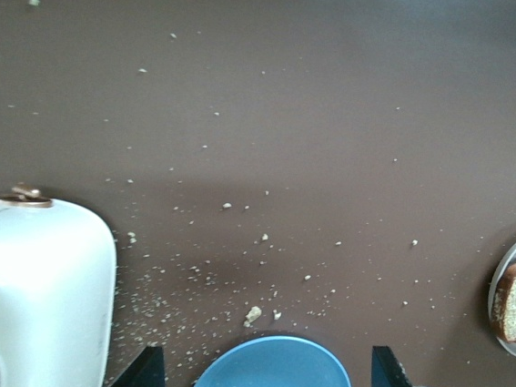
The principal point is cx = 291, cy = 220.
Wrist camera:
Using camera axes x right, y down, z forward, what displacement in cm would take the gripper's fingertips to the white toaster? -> (-15.1, -4.0, 7.6)
